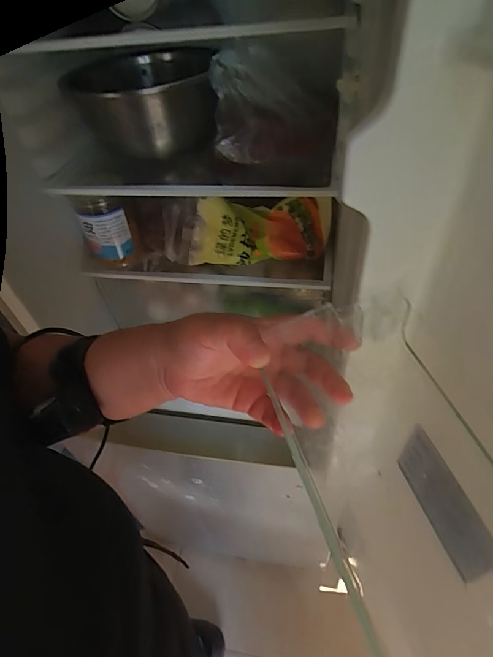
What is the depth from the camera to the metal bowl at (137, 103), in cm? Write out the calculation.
Opposite edges: (64, 95), (216, 95)
Real size across the view ≈ 22.0 cm
Size in the image = 216 - 64 = 152 px
Focal length ≈ 380 px
Depth = focal length × real size / size in the image = 380 × 22.0 / 152 = 55.0 cm
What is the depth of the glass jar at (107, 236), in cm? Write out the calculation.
Opposite edges: (97, 197), (118, 265)
Real size across the view ≈ 11.1 cm
Size in the image = √((118 - 97)² + (265 - 197)²) = 71 px
Depth = focal length × real size / size in the image = 380 × 11.1 / 71 = 59.4 cm
